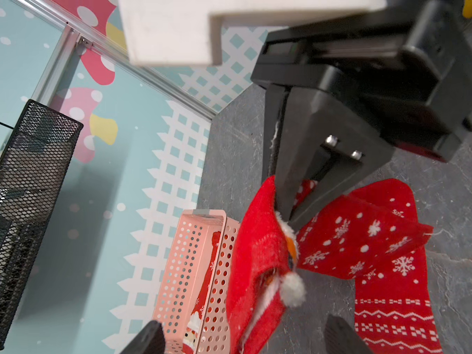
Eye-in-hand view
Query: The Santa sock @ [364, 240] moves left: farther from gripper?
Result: no
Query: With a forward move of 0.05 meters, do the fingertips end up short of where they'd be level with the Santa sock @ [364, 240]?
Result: yes
